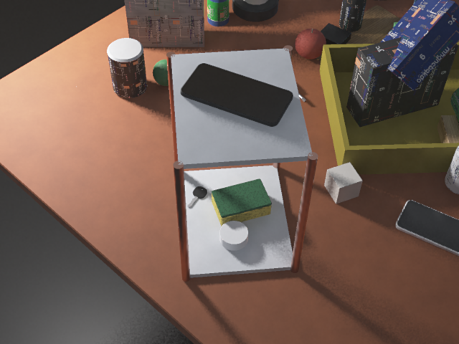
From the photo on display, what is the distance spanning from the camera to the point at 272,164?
135.8cm

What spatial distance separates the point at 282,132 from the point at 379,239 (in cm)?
36.6

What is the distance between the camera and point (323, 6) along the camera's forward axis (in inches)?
66.79

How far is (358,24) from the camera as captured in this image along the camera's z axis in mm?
1616

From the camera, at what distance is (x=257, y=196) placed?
4.161ft

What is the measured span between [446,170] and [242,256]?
1.486ft

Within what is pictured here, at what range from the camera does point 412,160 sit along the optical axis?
133.7cm

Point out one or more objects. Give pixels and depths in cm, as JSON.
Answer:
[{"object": "can", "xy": [127, 67], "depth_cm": 141.6}, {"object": "box", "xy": [336, 34], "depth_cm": 159.6}]

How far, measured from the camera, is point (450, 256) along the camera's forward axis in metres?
1.25

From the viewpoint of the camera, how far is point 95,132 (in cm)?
142.3

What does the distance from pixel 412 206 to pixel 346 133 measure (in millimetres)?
185

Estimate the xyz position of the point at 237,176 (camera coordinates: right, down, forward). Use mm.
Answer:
(16, 9, 1342)

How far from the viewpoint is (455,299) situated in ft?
3.90

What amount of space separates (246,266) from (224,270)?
4.0 cm

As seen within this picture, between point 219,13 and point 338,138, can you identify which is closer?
point 338,138

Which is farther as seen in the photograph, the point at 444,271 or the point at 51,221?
the point at 51,221

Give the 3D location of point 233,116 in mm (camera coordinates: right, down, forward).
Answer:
(6, -83, 1033)

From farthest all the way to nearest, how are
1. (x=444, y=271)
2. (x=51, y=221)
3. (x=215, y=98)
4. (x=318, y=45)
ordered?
(x=51, y=221) > (x=318, y=45) > (x=444, y=271) > (x=215, y=98)
